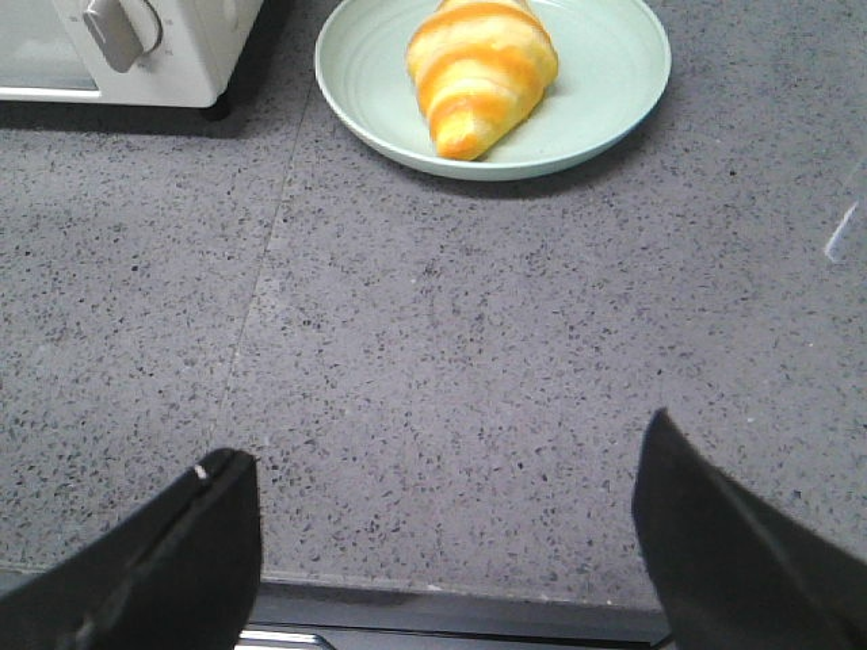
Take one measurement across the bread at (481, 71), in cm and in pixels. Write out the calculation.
True span: about 7.7 cm
Endpoints: (416, 97), (552, 43)
Apparent span = sqrt((552 - 416)^2 + (97 - 43)^2) = 146 px
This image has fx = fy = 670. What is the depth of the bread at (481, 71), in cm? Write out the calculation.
Depth = focal length * true span / apparent span = 670 * 7.7 / 146 = 35.3 cm
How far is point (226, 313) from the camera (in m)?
0.312
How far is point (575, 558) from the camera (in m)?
0.244
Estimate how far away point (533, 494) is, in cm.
25.8
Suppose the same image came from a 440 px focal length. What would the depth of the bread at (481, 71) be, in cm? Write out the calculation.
Depth = focal length * true span / apparent span = 440 * 7.7 / 146 = 23.2 cm
